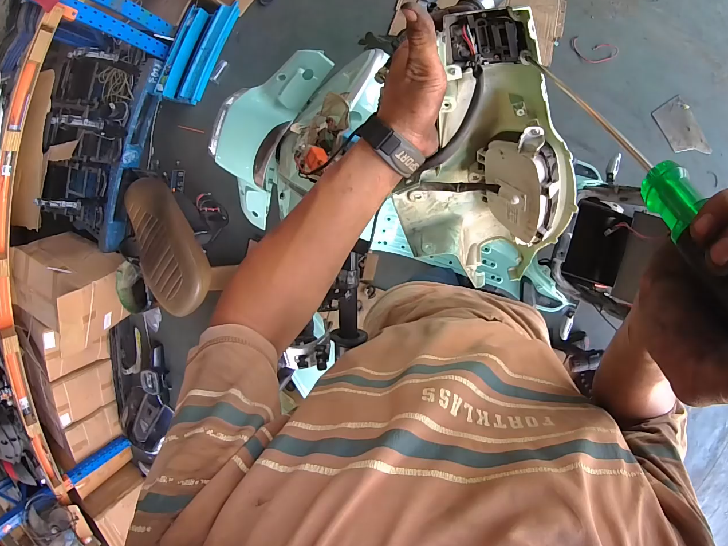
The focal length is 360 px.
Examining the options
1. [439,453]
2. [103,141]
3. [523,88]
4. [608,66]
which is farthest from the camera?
[103,141]

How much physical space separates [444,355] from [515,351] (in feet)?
0.248

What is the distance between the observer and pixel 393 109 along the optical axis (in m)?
0.261

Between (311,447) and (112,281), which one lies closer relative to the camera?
(311,447)

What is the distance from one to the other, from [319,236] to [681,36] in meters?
2.089

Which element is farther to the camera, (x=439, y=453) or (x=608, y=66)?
(x=608, y=66)

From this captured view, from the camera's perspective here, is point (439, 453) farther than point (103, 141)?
No

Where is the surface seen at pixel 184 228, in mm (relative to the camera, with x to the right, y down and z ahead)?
(-674, -151, 1187)

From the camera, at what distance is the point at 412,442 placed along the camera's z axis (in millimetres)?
205

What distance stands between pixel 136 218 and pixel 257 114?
962mm

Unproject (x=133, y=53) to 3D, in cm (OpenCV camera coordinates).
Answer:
(-143.3, -120.2, 143.2)

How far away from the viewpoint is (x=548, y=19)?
1123 mm

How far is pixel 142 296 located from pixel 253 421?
1729mm

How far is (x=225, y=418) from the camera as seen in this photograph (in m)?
0.225

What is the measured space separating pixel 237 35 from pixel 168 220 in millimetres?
1114

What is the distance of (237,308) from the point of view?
1.004ft

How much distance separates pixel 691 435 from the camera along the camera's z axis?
3.969 ft

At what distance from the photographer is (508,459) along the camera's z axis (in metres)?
0.200

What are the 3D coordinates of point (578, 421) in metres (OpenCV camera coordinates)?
(0.165, 0.124, 0.227)

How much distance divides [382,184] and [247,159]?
1.655 feet

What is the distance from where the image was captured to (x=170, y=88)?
1483 millimetres

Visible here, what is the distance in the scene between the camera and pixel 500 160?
1.118 feet

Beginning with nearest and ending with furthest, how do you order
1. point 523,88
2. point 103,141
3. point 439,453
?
point 439,453
point 523,88
point 103,141
